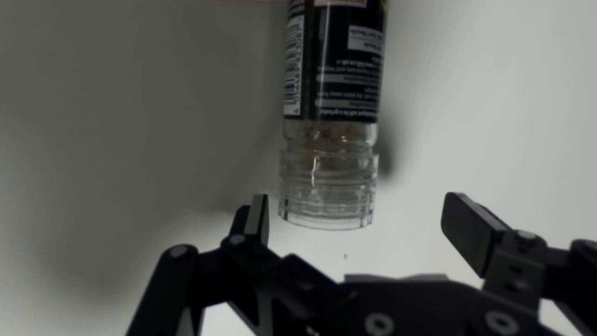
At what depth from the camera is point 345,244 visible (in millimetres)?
183

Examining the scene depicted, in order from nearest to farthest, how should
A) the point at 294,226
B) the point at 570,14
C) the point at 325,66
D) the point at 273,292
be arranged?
the point at 273,292 < the point at 325,66 < the point at 294,226 < the point at 570,14

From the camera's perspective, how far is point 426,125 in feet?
0.63

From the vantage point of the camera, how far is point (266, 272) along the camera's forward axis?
9.2 centimetres

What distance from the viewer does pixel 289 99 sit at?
0.12m

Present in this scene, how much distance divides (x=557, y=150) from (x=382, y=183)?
163 millimetres

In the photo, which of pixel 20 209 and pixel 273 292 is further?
pixel 20 209

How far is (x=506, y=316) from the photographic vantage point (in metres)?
0.07

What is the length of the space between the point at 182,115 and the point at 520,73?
0.716ft

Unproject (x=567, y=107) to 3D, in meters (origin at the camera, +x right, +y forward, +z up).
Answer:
(0.206, 0.240, 0.046)

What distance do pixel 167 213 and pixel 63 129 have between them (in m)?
0.05

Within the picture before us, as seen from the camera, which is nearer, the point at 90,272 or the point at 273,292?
the point at 273,292

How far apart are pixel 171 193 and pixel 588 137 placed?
0.32 m

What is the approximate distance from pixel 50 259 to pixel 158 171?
54 millimetres

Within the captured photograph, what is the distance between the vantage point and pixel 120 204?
0.14 meters

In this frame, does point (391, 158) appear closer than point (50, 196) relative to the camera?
No

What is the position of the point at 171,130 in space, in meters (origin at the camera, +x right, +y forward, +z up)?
(-0.053, 0.137, 0.016)

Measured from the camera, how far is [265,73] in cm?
14.9

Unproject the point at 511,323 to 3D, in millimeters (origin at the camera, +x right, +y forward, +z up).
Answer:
(47, 70, -34)

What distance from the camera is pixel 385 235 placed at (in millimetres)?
193

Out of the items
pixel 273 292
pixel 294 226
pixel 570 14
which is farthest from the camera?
pixel 570 14

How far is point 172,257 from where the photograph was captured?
4.11 inches
